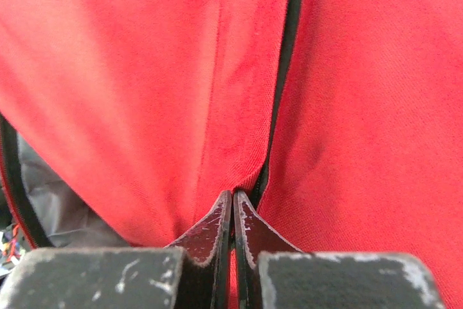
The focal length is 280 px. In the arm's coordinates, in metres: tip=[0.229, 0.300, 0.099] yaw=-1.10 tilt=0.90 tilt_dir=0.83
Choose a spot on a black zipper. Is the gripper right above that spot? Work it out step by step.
Black zipper: pixel (262, 177)
Where the gripper would land: (252, 187)
Offset right in the picture ≈ 0.011 m
Offset up in the picture ≈ 0.008 m
Picture right, in the arm's axes = (cos(yaw), sin(yaw)) = (cos(-1.10), sin(-1.10)) = (0.454, -0.891)
Picture up, in the arm's axes = (-sin(yaw), cos(yaw)) = (0.891, 0.454)
Move = offset right × picture right + offset up × picture up = 0.011 × (0.454, -0.891) + 0.008 × (0.891, 0.454) = (0.012, -0.006) m
Goal = tip + move = (0.229, 0.300) + (0.012, -0.006) = (0.241, 0.294) m
Length of the move = √(0.012² + (-0.006)²) = 0.013 m
Lined up (within 0.02 m)? 0.013 < 0.02, so yes
